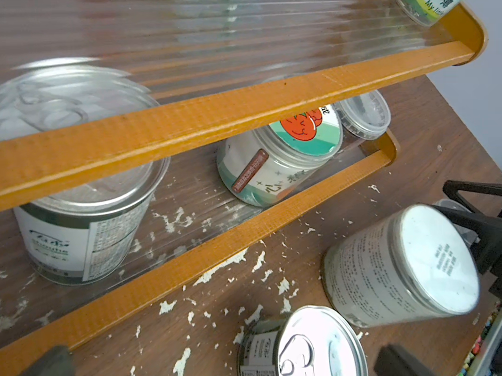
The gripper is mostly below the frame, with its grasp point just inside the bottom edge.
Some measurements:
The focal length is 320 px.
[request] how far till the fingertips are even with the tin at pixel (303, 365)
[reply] 3.0 in
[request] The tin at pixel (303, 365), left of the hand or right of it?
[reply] right
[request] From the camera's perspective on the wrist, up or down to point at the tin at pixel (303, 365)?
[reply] down
